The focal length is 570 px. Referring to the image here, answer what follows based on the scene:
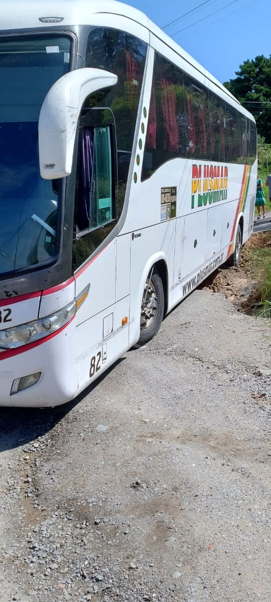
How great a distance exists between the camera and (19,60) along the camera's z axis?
4.12 meters

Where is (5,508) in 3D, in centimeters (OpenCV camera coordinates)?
(-84, 135, 373)

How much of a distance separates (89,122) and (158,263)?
2.35 meters

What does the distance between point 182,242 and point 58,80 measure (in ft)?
12.3

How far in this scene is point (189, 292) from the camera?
795 cm

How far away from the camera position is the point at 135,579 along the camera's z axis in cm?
303

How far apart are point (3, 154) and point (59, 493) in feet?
7.78

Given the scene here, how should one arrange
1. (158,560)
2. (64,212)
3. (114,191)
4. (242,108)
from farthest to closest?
(242,108), (114,191), (64,212), (158,560)

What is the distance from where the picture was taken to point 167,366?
19.5 feet

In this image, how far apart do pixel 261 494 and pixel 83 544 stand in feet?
3.96

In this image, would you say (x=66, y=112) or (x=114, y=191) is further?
(x=114, y=191)

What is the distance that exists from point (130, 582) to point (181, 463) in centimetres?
117

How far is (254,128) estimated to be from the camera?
583 inches

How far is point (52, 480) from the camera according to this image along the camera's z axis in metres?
3.98

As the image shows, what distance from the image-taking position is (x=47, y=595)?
298cm

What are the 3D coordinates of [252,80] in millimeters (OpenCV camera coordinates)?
(12131, -22933, 59227)

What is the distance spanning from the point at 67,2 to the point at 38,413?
10.8ft

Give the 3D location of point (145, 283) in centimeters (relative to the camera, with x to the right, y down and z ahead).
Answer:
(11, -18, 587)

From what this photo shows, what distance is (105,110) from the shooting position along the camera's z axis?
4586 millimetres

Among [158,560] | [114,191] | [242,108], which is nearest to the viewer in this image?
[158,560]

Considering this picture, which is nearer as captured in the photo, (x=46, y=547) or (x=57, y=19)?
(x=46, y=547)

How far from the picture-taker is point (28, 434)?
15.2ft

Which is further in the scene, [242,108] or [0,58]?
[242,108]
